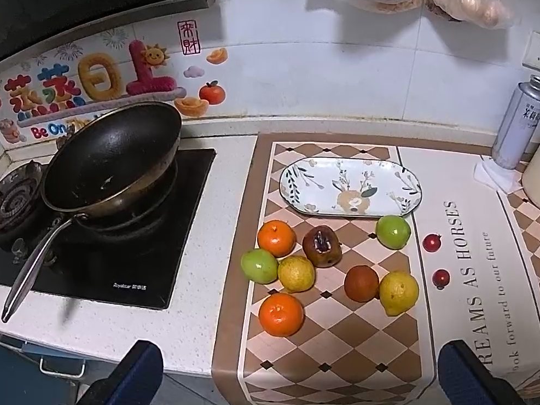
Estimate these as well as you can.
[request] Give me the range from the camera to the dark bruised fruit at (x=323, y=246).
[reply] Relative to the camera, the dark bruised fruit at (x=323, y=246) sits at a depth of 51.6 cm.
[request] Tell which is farther away: the checkered mat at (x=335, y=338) or the empty oval patterned plate.
[reply] Comparing how far the checkered mat and the empty oval patterned plate are from the camera, the farther is the empty oval patterned plate.
[request] how wide would u say the brown-red fruit at (x=361, y=283) is
[reply] The breadth of the brown-red fruit at (x=361, y=283) is about 5.4 cm.
[request] Which is the more distant of the brown-red fruit at (x=361, y=283) and the black wok?
[reply] Of the brown-red fruit at (x=361, y=283) and the black wok, the one farther from the camera is the black wok.
[request] Please estimate how far the empty oval patterned plate at (x=350, y=194) lies from the black wok at (x=112, y=156).
[reply] As the crow flies, the empty oval patterned plate to the black wok is 52.3 cm.
[request] To pick up the dark bruised fruit at (x=323, y=246), how wide is it across?
[reply] The dark bruised fruit at (x=323, y=246) has a width of 5.7 cm.
